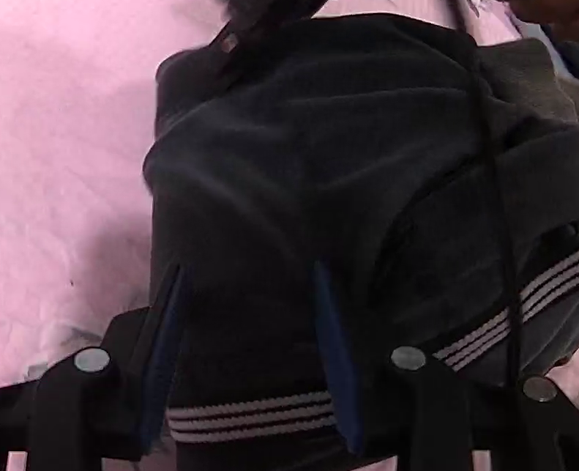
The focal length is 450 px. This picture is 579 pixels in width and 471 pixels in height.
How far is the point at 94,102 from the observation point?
8.95 inches

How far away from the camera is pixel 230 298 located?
0.129 m

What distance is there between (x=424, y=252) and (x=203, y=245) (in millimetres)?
65

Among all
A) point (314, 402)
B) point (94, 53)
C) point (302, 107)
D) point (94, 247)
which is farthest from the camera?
point (94, 53)

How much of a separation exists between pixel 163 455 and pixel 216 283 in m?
0.077

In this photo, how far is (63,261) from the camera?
181mm

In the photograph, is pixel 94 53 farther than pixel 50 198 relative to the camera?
Yes

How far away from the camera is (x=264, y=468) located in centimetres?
12.3

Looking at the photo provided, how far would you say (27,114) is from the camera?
20.9 cm

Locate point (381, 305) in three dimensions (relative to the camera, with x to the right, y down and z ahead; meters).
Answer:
(0.027, 0.020, 0.128)

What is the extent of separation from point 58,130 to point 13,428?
187mm

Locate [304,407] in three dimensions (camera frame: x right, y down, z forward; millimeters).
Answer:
(5, 49, 121)

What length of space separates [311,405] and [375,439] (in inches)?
2.10

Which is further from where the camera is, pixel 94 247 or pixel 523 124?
pixel 94 247

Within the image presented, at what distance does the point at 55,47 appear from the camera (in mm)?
237

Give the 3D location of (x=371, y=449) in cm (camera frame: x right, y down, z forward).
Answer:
(1.5, 3.7, 7.0)

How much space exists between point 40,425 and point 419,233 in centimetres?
10.8

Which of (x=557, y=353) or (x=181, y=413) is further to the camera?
(x=557, y=353)

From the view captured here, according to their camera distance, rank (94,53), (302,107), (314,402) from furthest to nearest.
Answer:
(94,53) → (302,107) → (314,402)

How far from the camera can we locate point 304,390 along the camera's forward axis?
121 millimetres

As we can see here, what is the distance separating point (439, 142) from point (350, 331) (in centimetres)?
7.1

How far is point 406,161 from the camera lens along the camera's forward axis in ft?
0.426

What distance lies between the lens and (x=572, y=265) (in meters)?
0.134
